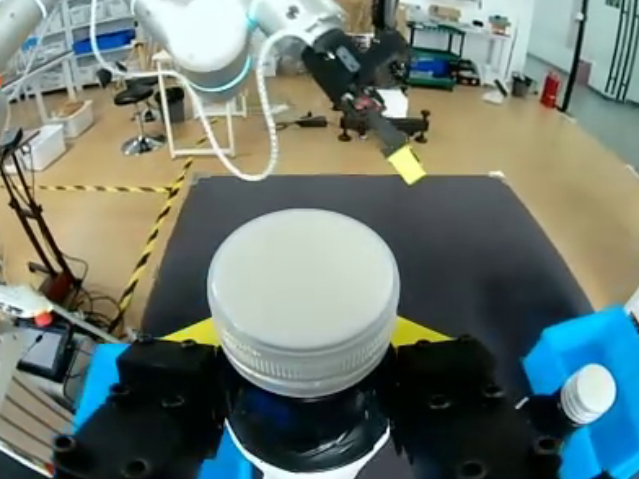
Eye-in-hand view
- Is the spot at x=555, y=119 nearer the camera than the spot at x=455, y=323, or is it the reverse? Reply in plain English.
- Closer: the spot at x=455, y=323
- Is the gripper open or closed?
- Closed around a bottle
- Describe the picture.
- A robot gripper holds a dark bottle with a white lid over a black table, with a white robot arm and a cluttered workshop behind it.
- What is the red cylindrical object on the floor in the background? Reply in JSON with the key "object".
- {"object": "fire extinguisher"}
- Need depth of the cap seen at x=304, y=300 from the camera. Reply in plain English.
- Close to 8 centimeters.
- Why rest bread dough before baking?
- Resting gives the yeast time to make gas, so the dough rises and the bread turns out lighter.
